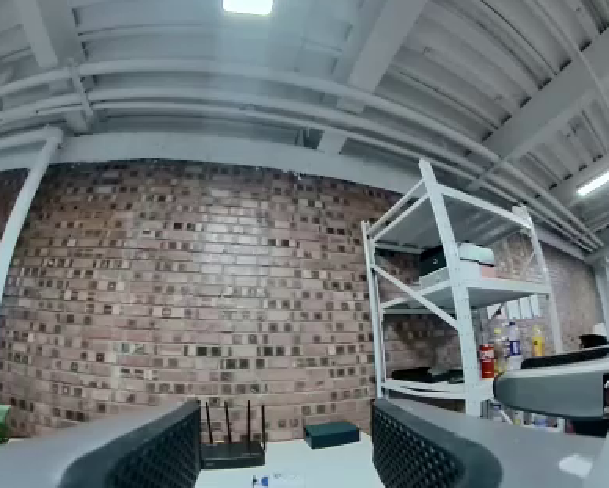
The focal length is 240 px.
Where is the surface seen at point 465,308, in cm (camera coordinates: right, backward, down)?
(57.9, -74.1, 20.9)

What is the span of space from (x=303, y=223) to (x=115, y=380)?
1316 mm

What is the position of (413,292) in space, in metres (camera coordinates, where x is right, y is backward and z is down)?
(0.498, -1.014, 0.208)

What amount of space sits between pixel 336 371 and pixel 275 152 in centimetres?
145.2

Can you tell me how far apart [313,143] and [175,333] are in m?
1.747

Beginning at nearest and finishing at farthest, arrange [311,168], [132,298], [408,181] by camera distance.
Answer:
[132,298], [311,168], [408,181]

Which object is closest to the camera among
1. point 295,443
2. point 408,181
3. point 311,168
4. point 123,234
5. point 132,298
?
point 295,443

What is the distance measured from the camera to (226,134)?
6.076 ft

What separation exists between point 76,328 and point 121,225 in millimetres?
599

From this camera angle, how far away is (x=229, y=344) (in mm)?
1026

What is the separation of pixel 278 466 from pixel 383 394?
0.684 m

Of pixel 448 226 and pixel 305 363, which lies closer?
pixel 448 226

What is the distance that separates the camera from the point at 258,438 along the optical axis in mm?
856

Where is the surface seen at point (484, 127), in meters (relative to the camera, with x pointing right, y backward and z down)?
(1.764, -2.021, -1.221)

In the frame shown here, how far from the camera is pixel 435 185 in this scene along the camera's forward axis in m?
0.986

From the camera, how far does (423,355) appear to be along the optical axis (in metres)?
1.305

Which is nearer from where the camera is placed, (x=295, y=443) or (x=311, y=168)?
(x=295, y=443)

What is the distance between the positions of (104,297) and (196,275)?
0.493m

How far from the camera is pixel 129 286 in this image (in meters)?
1.003

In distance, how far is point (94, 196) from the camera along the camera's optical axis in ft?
3.763

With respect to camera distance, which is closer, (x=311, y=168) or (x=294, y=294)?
(x=294, y=294)

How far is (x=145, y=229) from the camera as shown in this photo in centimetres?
115.5

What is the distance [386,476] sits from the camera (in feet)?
0.196
